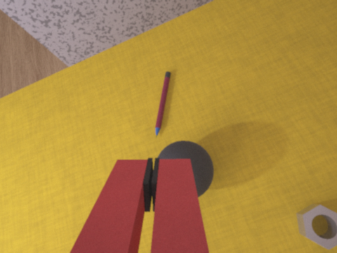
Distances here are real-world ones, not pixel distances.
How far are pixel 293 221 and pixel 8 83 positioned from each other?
5.479ft

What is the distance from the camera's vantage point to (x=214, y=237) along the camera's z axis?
0.262m

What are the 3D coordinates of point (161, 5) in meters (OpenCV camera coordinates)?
(-0.024, -0.439, 0.756)

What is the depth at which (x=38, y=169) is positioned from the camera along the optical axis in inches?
13.70

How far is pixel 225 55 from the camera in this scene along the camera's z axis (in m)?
0.334

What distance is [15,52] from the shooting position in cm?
142.8

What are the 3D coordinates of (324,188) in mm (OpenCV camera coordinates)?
(189, 75, 252)

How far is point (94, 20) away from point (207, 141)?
0.654m

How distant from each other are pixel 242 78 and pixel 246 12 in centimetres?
12.5

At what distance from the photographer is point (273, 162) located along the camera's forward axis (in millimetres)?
273

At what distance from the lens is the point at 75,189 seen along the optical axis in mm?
323

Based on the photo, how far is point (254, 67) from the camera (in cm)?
31.7

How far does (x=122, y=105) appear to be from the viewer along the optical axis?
0.349 meters

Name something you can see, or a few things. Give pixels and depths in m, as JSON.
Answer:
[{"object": "ball", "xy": [197, 162], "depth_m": 0.228}, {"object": "nut", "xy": [333, 223], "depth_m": 0.228}, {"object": "pen", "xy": [162, 102], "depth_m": 0.324}]

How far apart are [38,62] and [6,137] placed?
119.5cm
